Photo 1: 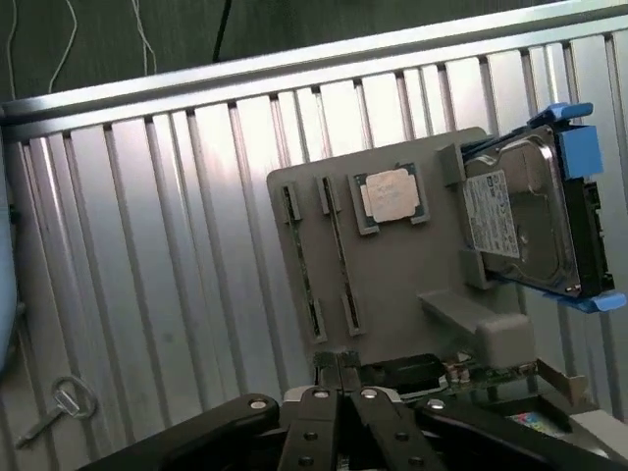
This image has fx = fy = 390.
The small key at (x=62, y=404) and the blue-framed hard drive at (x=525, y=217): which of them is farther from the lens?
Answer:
The small key.
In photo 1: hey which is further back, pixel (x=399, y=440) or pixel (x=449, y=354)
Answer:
Pixel (x=449, y=354).
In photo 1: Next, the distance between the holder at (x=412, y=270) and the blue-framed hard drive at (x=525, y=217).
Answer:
0.127 meters.
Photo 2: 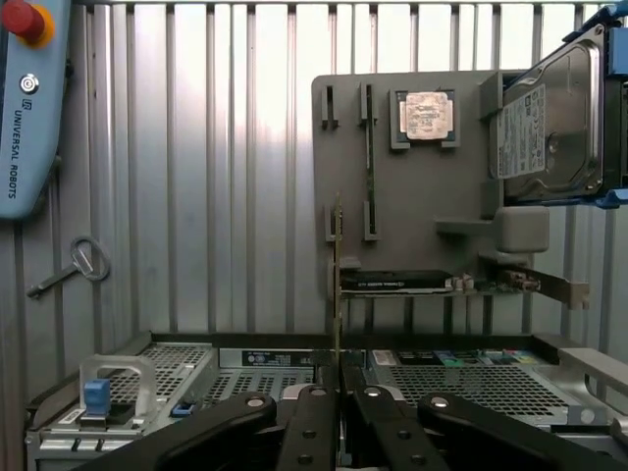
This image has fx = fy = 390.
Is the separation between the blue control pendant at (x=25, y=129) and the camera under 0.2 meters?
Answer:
No.
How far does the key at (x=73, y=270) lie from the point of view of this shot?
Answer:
0.379 meters.
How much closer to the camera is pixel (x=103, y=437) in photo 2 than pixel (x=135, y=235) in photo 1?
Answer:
0.137 meters.
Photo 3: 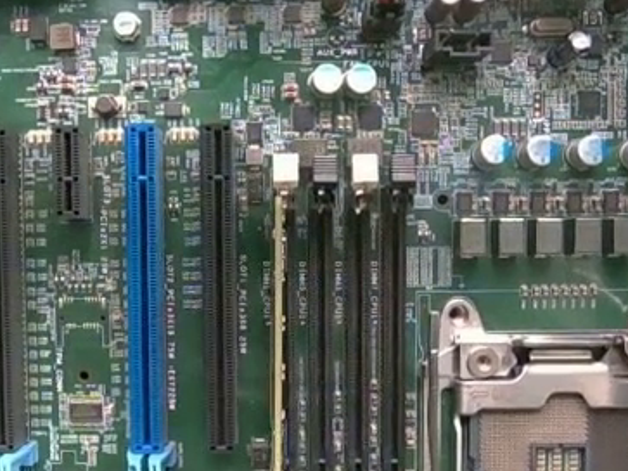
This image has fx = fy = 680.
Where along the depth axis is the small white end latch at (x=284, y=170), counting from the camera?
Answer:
0.173 meters.
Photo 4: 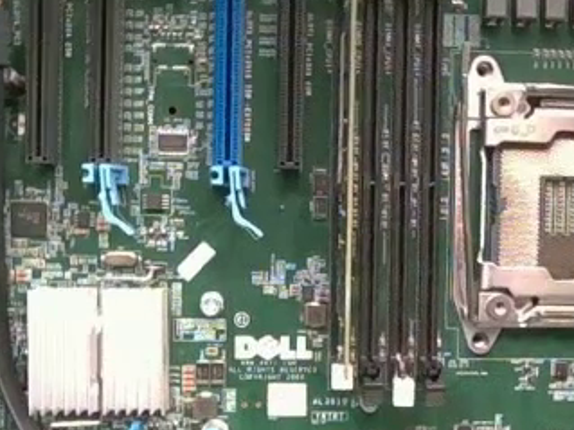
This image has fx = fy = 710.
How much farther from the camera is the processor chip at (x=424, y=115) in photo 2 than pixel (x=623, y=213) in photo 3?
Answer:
0.153 meters.
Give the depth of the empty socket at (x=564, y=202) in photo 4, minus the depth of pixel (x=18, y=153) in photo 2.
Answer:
-0.102 meters.
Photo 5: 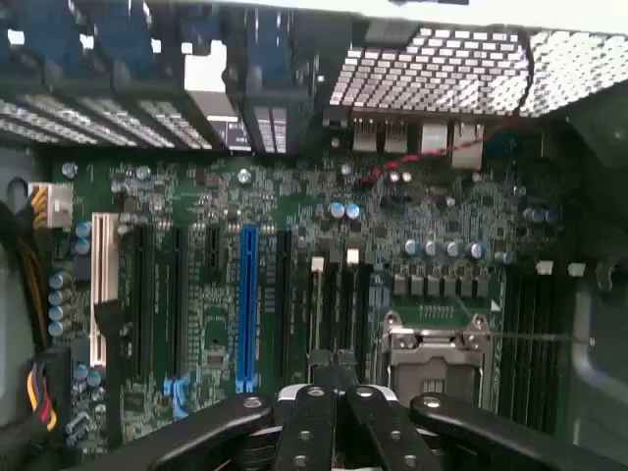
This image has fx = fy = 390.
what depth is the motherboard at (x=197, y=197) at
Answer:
0.226 meters.
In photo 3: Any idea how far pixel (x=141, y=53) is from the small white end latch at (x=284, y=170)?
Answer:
0.056 meters.
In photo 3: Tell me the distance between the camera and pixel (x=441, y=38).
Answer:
0.189 meters.
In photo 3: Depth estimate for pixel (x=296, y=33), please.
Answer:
0.194 meters.
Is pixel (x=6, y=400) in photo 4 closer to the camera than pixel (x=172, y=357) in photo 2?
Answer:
Yes.
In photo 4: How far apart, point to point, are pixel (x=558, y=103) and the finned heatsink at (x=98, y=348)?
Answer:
0.175 meters.
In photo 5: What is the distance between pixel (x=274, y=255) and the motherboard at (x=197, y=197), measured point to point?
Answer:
0.056 meters.
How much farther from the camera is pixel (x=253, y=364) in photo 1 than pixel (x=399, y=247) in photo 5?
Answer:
0.131 meters.
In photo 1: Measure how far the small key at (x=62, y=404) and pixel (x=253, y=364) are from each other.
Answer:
0.187 meters.
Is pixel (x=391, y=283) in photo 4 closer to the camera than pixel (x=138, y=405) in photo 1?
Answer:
Yes.
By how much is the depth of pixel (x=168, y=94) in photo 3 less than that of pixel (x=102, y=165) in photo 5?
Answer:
0.031 meters.
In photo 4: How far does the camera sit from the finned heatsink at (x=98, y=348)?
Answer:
0.235 meters.
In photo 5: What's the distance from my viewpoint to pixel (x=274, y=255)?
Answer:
0.230 meters.
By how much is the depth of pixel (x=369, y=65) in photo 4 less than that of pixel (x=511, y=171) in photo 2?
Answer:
0.081 meters.
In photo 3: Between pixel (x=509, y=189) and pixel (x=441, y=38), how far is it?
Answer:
0.045 meters.
